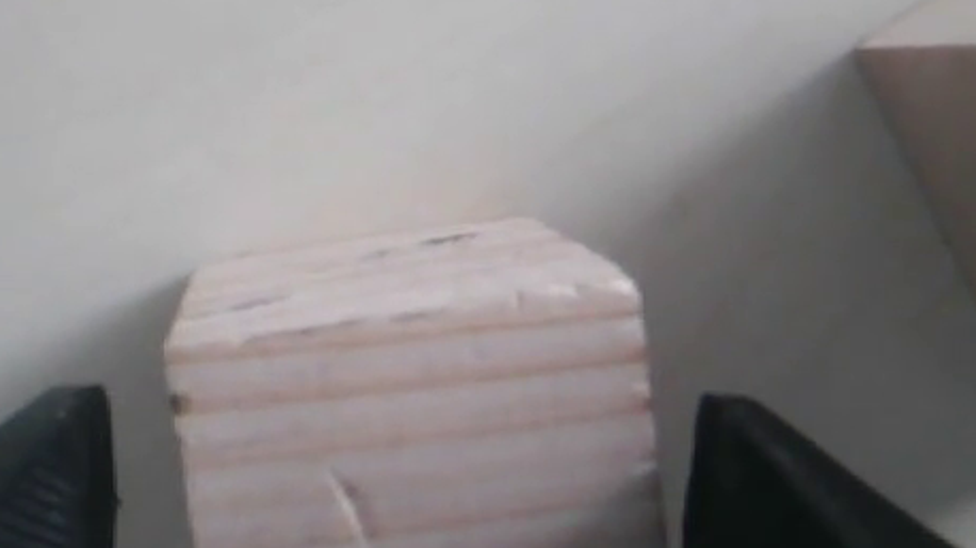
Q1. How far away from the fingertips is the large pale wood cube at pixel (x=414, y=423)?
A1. Estimated at 1.3 cm.

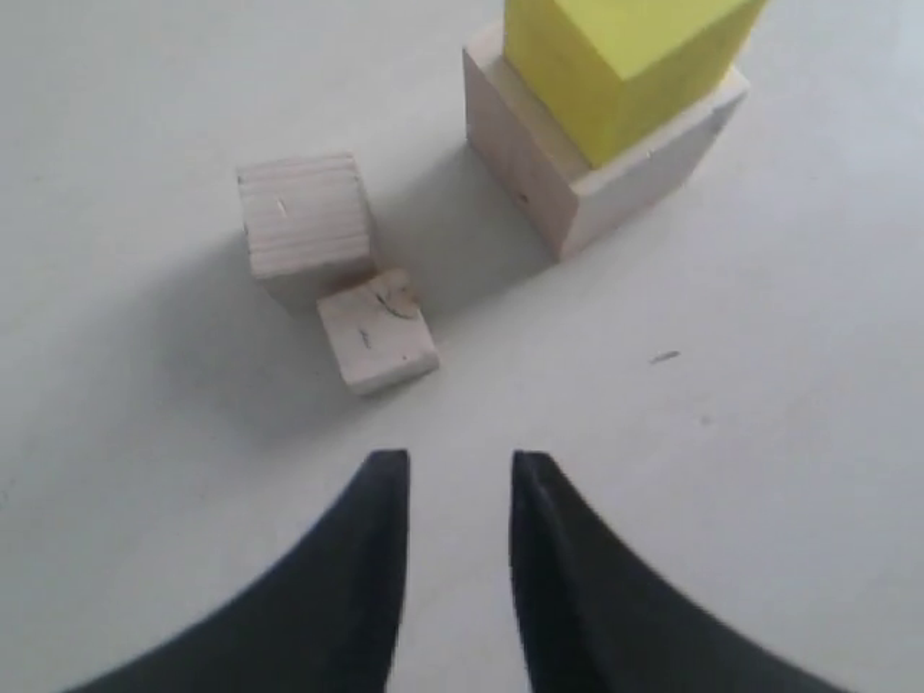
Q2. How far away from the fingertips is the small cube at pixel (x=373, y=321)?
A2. Estimated at 18.4 cm.

